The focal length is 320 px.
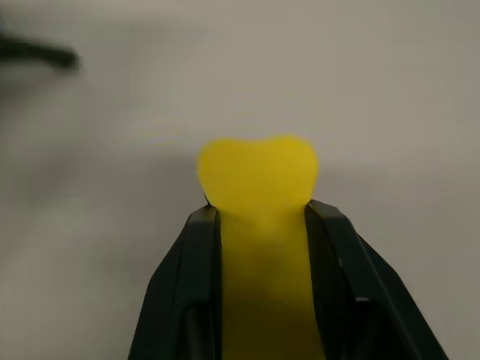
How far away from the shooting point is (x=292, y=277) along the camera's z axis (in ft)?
0.28

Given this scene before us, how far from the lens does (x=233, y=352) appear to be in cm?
7.8

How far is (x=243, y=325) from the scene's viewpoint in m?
0.08

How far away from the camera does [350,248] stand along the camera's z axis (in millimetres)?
69

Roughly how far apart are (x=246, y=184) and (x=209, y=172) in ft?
0.04

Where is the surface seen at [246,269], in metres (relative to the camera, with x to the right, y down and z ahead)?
(0.002, 0.024, 0.087)

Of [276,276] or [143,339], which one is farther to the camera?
[276,276]

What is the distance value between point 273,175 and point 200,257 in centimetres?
3.9

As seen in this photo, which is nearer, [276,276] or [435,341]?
[435,341]

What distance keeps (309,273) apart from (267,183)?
0.03 metres

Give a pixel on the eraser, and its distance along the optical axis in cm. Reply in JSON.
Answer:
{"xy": [257, 185], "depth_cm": 9.5}

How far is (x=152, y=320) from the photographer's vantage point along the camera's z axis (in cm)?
5.9

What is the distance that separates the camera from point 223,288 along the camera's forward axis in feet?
0.28

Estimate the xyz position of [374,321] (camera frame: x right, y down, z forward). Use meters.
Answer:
(0.026, 0.027, 0.061)

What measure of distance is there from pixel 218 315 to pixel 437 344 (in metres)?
0.04

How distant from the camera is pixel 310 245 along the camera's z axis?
8.8 centimetres

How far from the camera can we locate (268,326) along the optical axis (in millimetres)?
82
